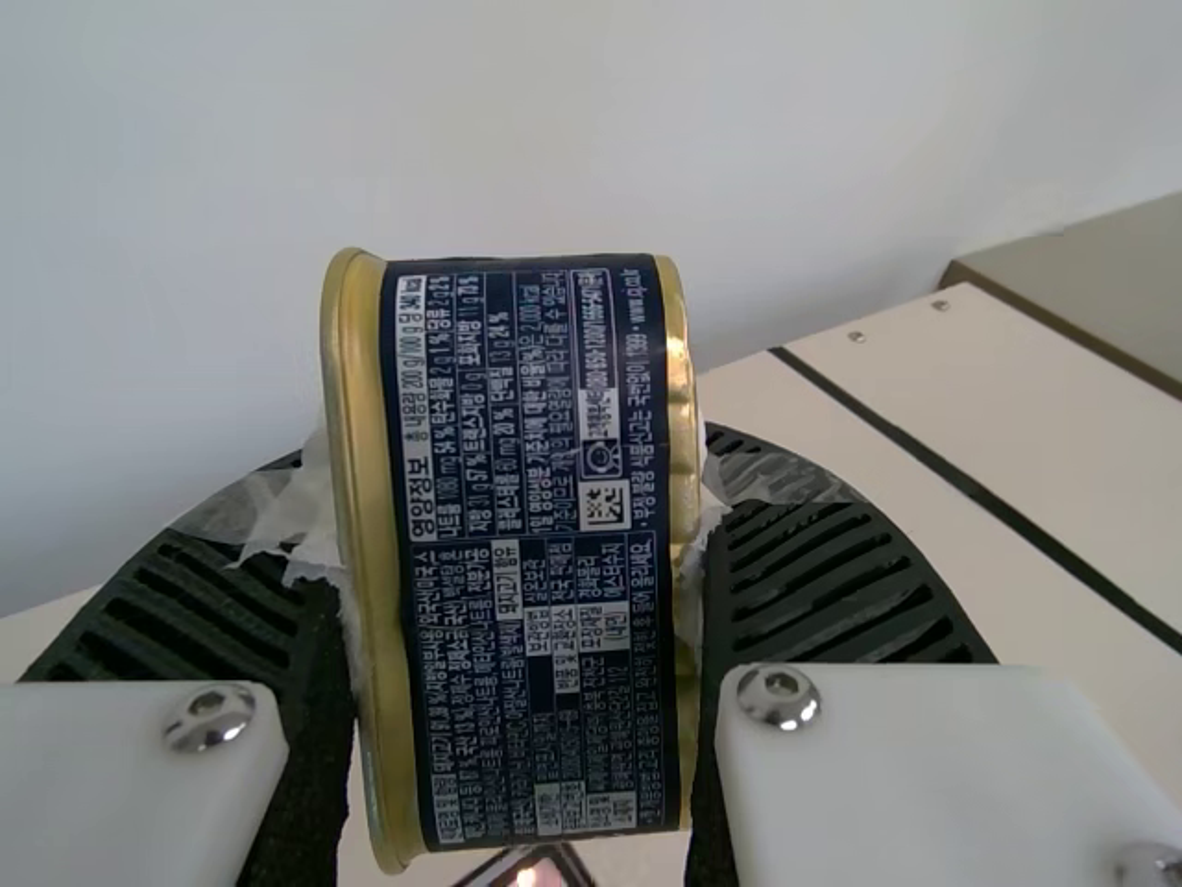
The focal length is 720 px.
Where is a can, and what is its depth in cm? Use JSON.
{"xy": [534, 555], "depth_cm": 9.6}
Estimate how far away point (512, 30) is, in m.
0.336
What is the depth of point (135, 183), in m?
0.286
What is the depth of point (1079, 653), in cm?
39.7
